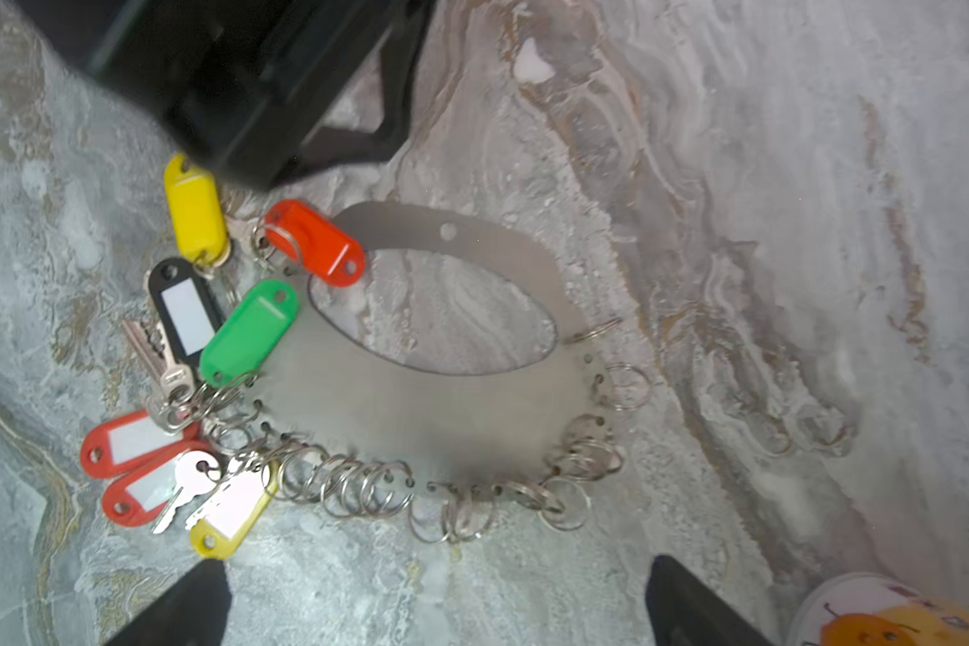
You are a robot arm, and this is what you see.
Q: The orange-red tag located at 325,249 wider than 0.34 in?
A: yes
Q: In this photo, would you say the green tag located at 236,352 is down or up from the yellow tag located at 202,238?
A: down
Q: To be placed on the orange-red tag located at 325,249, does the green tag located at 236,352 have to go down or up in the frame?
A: up
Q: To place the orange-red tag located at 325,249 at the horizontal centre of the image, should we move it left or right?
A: right
